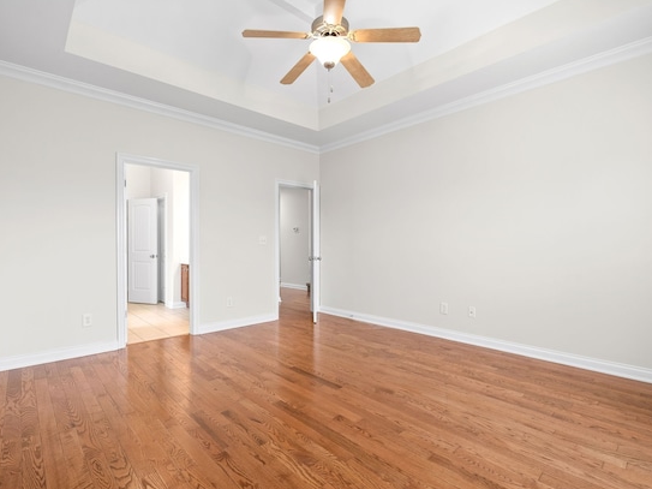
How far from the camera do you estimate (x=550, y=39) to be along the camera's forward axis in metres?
2.99

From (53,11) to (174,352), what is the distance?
3.13 metres

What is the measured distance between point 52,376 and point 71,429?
1112mm

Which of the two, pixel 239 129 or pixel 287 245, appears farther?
pixel 287 245

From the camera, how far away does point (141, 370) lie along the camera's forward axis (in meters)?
3.03

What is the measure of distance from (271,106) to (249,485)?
4052 mm

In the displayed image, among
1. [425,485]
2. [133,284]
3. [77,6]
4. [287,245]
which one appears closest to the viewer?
[425,485]

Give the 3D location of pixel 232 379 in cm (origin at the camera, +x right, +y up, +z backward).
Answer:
(-82, -117, -290)

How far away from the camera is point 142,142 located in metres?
3.80

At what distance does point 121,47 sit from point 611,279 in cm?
500

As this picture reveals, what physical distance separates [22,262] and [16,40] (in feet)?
6.28

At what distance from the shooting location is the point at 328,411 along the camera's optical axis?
2.40 metres

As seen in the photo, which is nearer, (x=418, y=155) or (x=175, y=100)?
(x=175, y=100)

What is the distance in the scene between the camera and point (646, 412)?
2536 mm

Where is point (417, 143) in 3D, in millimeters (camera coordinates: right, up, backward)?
(1182, 1322, -4554)

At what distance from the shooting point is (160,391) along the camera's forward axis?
264 centimetres

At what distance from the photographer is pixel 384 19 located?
344cm

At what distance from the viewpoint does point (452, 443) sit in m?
2.07

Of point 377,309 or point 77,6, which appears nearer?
point 77,6

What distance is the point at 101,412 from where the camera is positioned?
2.28 metres

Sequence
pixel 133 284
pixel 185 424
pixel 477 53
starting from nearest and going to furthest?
pixel 185 424
pixel 477 53
pixel 133 284

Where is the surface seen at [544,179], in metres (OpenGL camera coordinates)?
(2.17, 0.65, -3.56)

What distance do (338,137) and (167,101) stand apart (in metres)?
2.49
